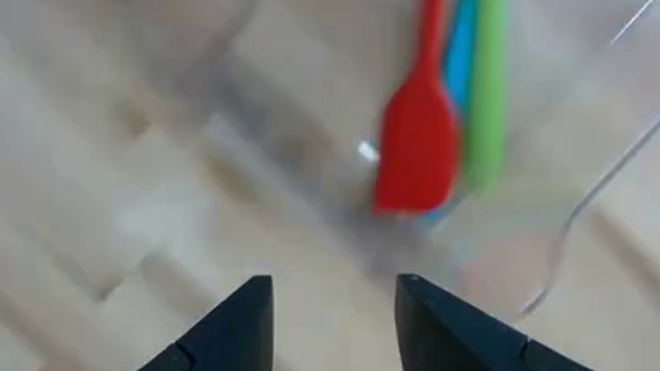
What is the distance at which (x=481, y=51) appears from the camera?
268mm

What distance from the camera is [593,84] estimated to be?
286 mm

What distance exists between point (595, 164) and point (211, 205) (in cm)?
20.0

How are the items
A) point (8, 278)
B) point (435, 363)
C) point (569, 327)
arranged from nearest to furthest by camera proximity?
point (435, 363), point (8, 278), point (569, 327)

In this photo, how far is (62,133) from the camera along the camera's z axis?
0.867 ft

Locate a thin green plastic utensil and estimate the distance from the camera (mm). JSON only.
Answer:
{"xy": [481, 71], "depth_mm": 268}

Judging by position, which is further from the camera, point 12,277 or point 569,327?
point 569,327

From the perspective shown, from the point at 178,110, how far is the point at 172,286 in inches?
3.58

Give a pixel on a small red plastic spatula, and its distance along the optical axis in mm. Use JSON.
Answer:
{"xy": [420, 118], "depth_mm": 268}

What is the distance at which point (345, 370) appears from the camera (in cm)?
27.8

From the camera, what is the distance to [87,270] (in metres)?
0.267

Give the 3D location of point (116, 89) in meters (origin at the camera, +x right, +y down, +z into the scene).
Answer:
(-0.108, -0.049, 0.266)

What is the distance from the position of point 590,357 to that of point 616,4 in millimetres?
184

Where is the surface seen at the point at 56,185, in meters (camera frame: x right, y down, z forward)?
(-0.140, 0.000, 0.264)

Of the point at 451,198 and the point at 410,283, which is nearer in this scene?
the point at 410,283

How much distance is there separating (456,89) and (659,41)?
11.2 cm

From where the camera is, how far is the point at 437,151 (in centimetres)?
26.8

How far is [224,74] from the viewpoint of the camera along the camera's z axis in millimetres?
271

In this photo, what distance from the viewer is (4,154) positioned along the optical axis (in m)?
0.262
